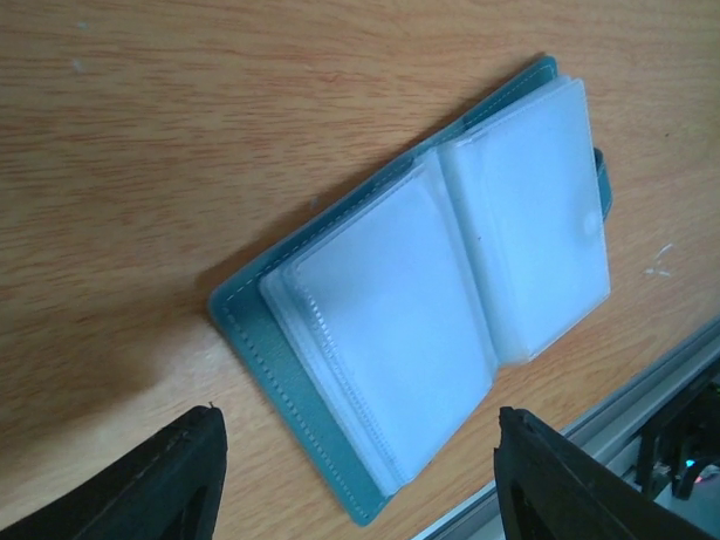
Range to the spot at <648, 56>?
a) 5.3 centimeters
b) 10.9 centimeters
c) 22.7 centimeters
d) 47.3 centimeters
c)
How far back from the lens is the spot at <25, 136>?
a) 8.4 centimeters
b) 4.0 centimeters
a)
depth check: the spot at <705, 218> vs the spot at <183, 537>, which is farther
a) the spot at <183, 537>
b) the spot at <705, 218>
b)
